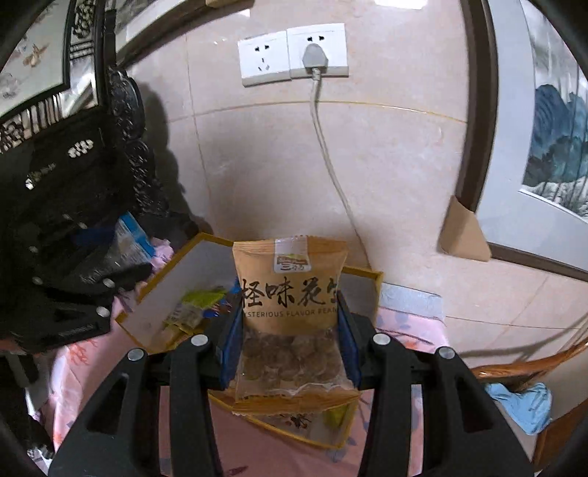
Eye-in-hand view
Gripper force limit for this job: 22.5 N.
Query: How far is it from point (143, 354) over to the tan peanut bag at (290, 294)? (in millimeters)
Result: 68
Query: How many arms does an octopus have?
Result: Eight arms
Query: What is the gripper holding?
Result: A brown and clear snack bag
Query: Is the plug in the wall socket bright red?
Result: No, the plug in the wall socket is grey.
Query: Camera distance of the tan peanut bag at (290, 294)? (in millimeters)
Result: 100
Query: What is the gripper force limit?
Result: 22.5 N
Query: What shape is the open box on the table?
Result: The open box is rectangular.
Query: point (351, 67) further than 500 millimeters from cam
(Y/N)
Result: N.
